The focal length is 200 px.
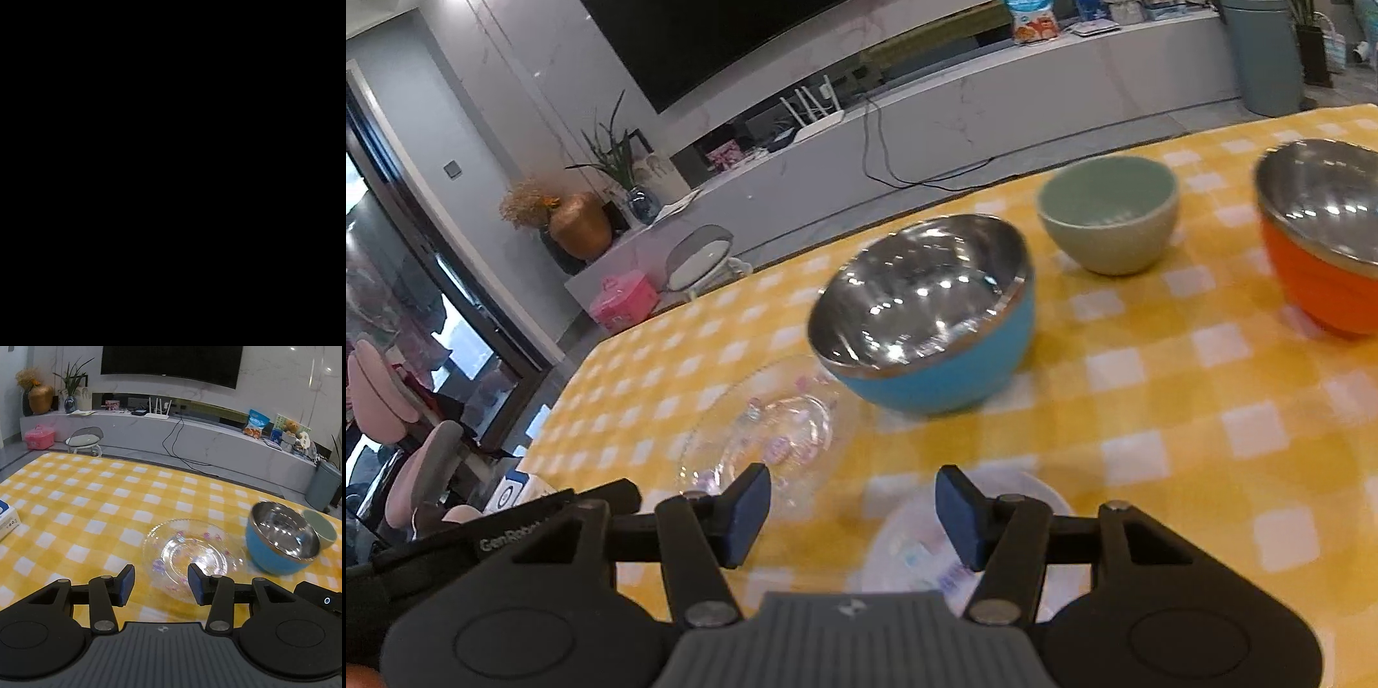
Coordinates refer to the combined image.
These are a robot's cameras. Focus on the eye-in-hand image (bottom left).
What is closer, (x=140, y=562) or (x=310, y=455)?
(x=140, y=562)

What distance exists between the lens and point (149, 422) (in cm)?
142.8

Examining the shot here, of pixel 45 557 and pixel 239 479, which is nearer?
pixel 45 557

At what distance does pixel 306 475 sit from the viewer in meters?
1.388

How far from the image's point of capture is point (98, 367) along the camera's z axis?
4.465 ft

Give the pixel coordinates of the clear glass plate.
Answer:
(194, 554)

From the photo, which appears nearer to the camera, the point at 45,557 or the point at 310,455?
the point at 45,557

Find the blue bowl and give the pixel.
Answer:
(280, 543)

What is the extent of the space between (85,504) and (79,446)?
3.439 feet

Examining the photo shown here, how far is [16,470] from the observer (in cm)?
117.8

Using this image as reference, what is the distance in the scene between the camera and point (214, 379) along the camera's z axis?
1245 millimetres

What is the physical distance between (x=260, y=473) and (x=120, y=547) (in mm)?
1540

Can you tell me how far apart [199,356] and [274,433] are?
2.999 ft

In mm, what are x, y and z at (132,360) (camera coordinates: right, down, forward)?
(-303, -1309, 1238)

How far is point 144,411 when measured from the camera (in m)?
1.507

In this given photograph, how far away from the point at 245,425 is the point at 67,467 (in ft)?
5.173

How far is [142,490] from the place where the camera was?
0.383 m

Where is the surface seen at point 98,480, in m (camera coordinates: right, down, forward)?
(-0.153, -0.078, 0.394)

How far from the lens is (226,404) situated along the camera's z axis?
1439mm
